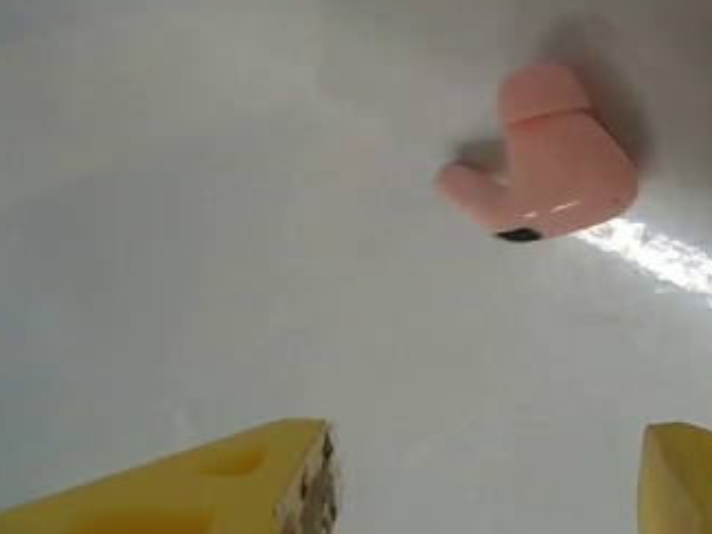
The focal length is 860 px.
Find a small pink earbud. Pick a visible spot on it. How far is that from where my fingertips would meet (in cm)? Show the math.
Where the fingertips would meet: at (487, 461), depth ≈ 9.4 cm
Small pink earbud: at (570, 173), depth ≈ 10.8 cm
Ahead = object depth - fingertip depth = 10.8 - 9.4 = 1.4 cm
Right of the fingertips ≈ 1.1 cm
Down from the fingertips ≈ -3.1 cm
Distance = √(ahead² + right² + down²) = √(1.4² + 1.1² + (-3.1)²) = 3.6 cm
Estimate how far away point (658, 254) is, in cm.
11.7
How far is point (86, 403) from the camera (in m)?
0.227
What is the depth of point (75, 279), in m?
0.207
